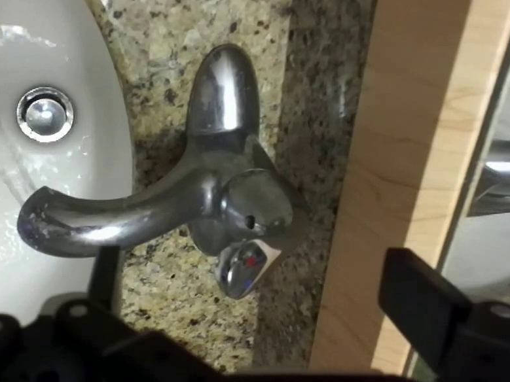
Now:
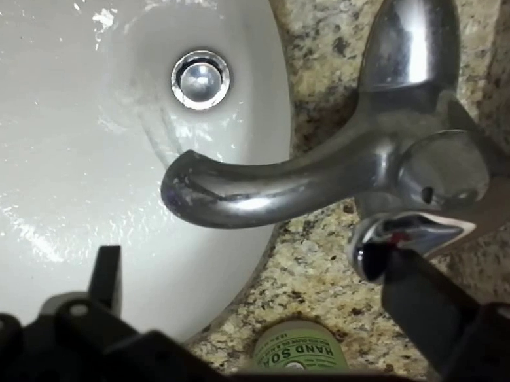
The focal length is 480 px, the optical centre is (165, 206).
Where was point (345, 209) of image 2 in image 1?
[180, 233]
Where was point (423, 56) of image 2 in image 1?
[234, 108]
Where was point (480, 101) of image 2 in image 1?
[275, 143]
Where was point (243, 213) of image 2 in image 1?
[97, 243]
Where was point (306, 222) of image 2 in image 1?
[148, 246]
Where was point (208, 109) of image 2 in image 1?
[54, 142]
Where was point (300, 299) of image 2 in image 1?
[147, 316]
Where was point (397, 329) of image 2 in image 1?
[227, 333]
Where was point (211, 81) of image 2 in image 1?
[56, 116]
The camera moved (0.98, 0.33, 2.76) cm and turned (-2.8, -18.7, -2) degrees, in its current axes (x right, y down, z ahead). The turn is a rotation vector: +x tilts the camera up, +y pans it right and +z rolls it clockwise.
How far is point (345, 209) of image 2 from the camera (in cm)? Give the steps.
Match in image 1: (180, 233)
Lens distortion: small
Corrected for the turn = (180, 233) rotated by (2.8, 18.7, 2) degrees = (344, 214)
Disparity in y = 214 - 209 = 5 px, too small to triangulate
Estimated depth: about 32.2 cm
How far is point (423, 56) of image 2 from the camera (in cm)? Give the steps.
Match in image 1: (234, 108)
Lens distortion: small
Corrected for the turn = (234, 108) rotated by (2.8, 18.7, 2) degrees = (415, 76)
Disparity in y = 76 - 56 = 20 px
Pixels from centre = 76 - 206 = -130 px
Depth = (focal length * move down - pixels from centre * move ahead) / disparity = (480 * 0.33 - (-130) * 2.76) / 20 = (158.4 - (-358.8)) / 20 = 517.2 / 20 = 25.9 cm
